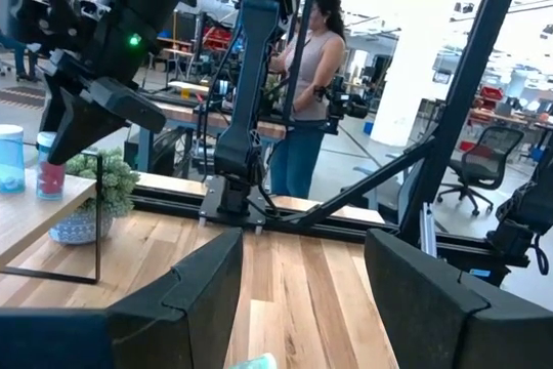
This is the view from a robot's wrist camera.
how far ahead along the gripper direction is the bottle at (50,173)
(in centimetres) Around 20.2cm to go.
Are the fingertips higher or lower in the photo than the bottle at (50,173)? The fingertips are lower in the photo.
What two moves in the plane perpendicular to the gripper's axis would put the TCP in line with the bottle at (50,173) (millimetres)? Move 229mm to the left and 40mm down.
